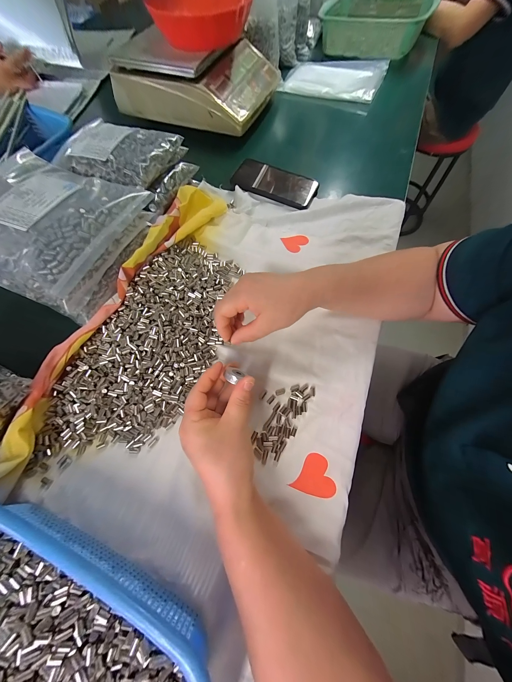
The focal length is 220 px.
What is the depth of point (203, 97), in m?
0.477
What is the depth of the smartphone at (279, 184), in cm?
43.5
